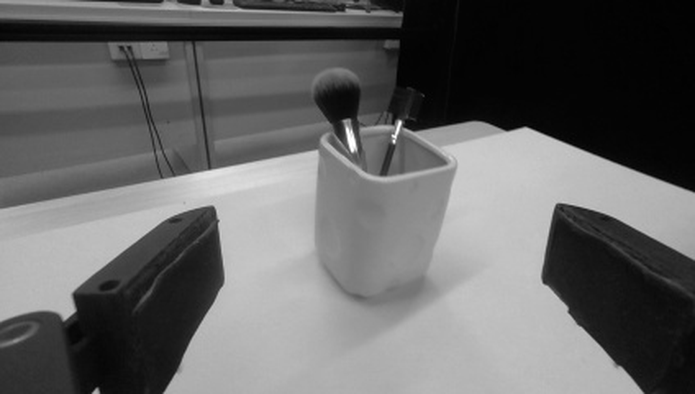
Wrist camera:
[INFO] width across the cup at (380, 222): 3.8 inches
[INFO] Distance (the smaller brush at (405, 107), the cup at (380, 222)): 4.2 inches
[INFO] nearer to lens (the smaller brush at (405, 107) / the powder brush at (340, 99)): The powder brush
